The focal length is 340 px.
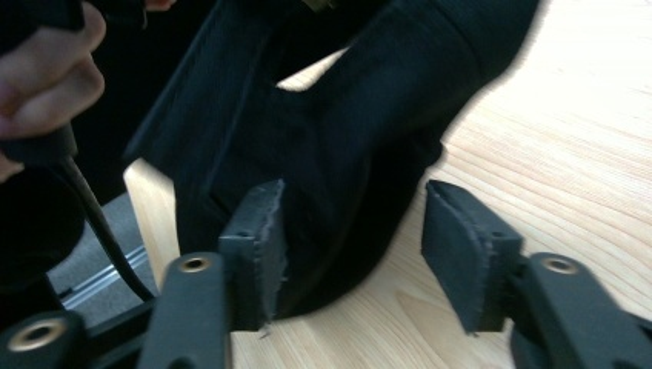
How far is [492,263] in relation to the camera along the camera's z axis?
7.0 cm

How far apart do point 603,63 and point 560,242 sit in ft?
0.74

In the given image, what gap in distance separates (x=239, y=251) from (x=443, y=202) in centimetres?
5.3

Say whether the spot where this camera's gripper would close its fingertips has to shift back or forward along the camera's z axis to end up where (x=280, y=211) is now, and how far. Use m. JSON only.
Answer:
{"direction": "back", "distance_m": 0.023}

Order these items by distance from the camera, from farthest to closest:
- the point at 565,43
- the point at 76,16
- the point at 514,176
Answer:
the point at 565,43
the point at 514,176
the point at 76,16

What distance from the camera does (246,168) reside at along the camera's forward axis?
4.97 inches

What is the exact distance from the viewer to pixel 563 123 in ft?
0.89

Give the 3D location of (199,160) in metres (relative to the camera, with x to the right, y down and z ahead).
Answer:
(-0.048, -0.009, 0.127)

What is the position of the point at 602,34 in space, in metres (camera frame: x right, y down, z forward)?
(0.294, -0.159, 0.353)

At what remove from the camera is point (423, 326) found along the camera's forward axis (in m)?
0.18

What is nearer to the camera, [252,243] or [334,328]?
[252,243]

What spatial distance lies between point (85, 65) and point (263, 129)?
3.06 inches

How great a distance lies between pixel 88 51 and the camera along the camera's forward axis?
0.426ft

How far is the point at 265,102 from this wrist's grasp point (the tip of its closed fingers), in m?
0.05

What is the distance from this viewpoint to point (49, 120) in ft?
0.41

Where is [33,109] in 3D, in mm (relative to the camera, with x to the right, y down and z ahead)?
(-106, -27, 121)

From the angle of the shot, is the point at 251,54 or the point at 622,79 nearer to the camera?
the point at 251,54

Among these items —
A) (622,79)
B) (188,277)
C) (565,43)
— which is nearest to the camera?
(188,277)

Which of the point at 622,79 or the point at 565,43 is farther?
the point at 565,43

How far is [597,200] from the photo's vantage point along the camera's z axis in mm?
210

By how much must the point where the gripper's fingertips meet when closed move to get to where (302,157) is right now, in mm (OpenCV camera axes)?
(-17, -16, 10)

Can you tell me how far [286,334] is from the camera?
200 mm

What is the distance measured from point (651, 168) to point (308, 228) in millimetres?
244

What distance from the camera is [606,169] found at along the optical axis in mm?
225

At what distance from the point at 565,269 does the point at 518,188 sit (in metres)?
0.19

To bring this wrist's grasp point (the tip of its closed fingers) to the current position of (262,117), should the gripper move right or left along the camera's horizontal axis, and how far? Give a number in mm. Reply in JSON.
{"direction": "left", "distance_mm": 32}

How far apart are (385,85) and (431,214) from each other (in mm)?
45
